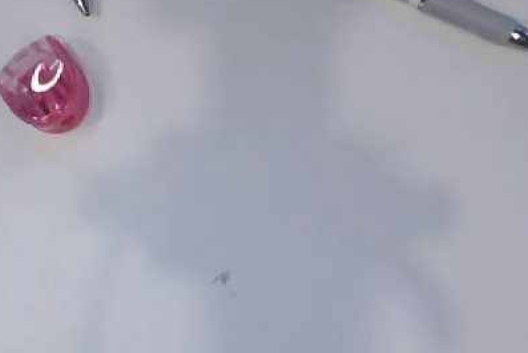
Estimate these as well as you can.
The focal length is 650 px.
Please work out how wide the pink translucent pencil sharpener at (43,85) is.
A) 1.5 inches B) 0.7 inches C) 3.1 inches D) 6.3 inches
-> A)
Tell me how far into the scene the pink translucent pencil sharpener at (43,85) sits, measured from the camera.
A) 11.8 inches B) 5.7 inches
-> A)
